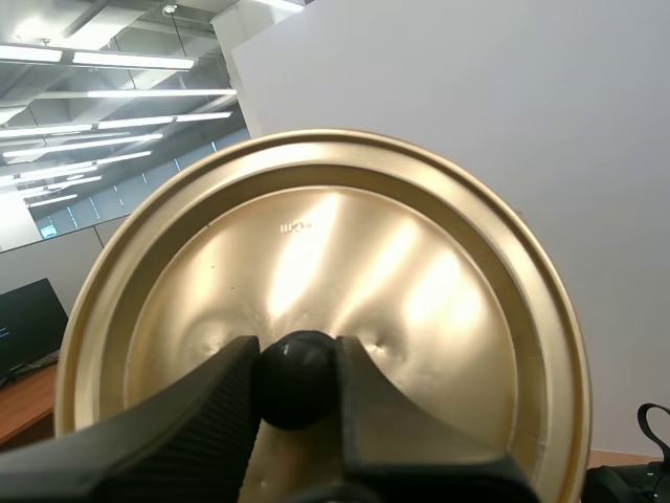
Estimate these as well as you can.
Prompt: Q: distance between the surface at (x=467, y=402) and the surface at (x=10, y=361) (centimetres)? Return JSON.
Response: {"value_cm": 312.6}

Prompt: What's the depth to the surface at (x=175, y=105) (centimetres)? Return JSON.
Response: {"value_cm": 467.9}

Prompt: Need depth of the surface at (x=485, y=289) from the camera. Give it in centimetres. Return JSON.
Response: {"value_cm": 14.0}

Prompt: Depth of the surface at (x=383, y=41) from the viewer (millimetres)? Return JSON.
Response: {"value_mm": 575}

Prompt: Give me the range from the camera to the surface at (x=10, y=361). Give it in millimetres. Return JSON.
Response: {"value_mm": 2425}

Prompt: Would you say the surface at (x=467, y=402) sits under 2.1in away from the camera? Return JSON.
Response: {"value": false}

